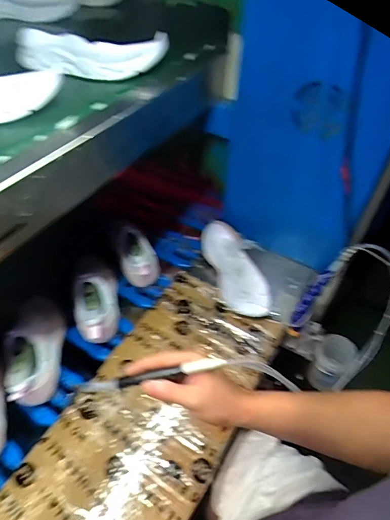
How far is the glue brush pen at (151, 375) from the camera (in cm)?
41.6
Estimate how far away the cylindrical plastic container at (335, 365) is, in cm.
75.2
